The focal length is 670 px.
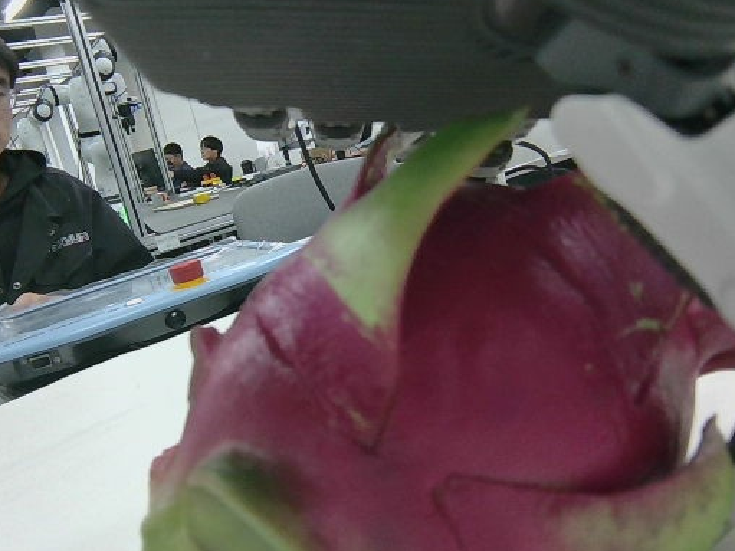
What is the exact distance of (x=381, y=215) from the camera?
96 mm

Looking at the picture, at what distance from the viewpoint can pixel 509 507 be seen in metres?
0.099

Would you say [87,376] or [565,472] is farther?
[87,376]

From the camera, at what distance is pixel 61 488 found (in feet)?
0.912

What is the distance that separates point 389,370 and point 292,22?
0.157ft

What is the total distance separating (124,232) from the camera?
132.3 cm

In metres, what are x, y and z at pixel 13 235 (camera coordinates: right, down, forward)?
(-0.666, -0.076, 1.223)

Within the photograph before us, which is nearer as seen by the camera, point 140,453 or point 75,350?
point 140,453

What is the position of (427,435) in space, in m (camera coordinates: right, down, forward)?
(0.009, 0.023, 0.097)

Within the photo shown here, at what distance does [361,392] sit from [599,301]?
41 millimetres

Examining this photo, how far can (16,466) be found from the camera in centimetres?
31.1

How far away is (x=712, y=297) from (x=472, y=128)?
0.125 feet

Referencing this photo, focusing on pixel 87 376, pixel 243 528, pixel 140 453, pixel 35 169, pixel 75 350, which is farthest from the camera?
pixel 35 169

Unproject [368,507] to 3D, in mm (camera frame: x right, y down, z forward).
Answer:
(0, 34, 96)

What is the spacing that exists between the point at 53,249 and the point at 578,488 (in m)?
1.294

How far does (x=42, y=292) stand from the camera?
3.987 ft

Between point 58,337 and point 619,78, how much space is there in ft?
1.707

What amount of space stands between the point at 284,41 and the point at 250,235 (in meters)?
1.301

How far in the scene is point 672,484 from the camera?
0.107 meters

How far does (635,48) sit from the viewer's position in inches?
2.83

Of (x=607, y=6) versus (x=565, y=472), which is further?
(x=565, y=472)

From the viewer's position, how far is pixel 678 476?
0.108m

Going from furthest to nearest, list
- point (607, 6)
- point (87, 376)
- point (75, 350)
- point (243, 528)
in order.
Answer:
point (75, 350), point (87, 376), point (243, 528), point (607, 6)
